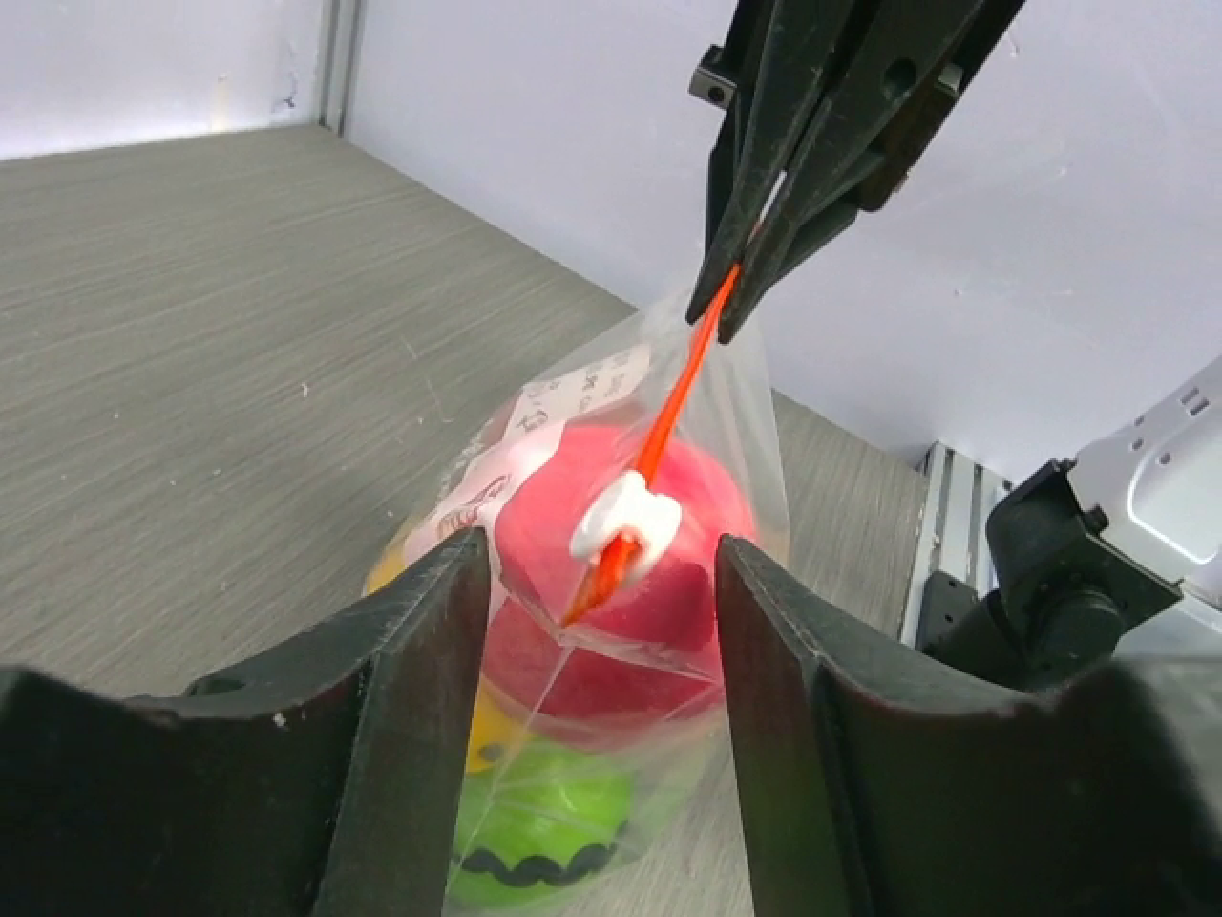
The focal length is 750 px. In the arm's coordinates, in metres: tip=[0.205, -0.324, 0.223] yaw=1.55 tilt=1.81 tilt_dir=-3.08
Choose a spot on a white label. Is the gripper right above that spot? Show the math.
White label: pixel (558, 400)
Going straight down, the gripper lands at: (550, 656)
Error right in the image ≈ -0.007 m
Error up in the image ≈ 0.092 m
Image right, in the arm's axes = (cos(yaw), sin(yaw)) = (cos(1.55), sin(1.55)) = (0.021, 1.000)
Image up, in the arm's axes = (-sin(yaw), cos(yaw)) = (-1.000, 0.021)
Move = error right × image right + error up × image up = -0.007 × (0.021, 1.000) + 0.092 × (-1.000, 0.021) = (-0.092, -0.005) m
Target = tip + move = (0.205, -0.324) + (-0.092, -0.005) = (0.113, -0.329) m
Length of the move = √((-0.092)² + (-0.005)²) = 0.092 m
Lined up (within 0.02 m)? 0.092 ≥ 0.02, so no
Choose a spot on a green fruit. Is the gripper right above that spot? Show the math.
Green fruit: pixel (541, 816)
Going straight down, the gripper lands at: (550, 656)
Error right in the image ≈ 0.021 m
Error up in the image ≈ 0.009 m (as if seen from straight overhead; perspective puts the point's pixel below the landing spot)
Image right, in the arm's axes = (cos(yaw), sin(yaw)) = (cos(1.55), sin(1.55)) = (0.021, 1.000)
Image up, in the arm's axes = (-sin(yaw), cos(yaw)) = (-1.000, 0.021)
Move = error right × image right + error up × image up = 0.021 × (0.021, 1.000) + 0.009 × (-1.000, 0.021) = (-0.009, 0.021) m
Target = tip + move = (0.205, -0.324) + (-0.009, 0.021) = (0.196, -0.303) m
Length of the move = √((-0.009)² + 0.021²) = 0.023 m
Lined up (within 0.02 m)? 0.023 ≥ 0.02, so no
